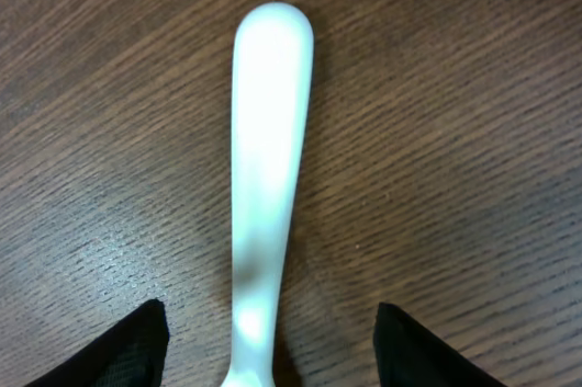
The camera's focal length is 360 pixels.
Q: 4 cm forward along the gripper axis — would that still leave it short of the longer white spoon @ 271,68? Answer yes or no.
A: no
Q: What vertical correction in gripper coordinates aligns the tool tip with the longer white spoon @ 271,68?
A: 6.1 cm up
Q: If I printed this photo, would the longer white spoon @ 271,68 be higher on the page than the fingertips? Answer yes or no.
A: yes
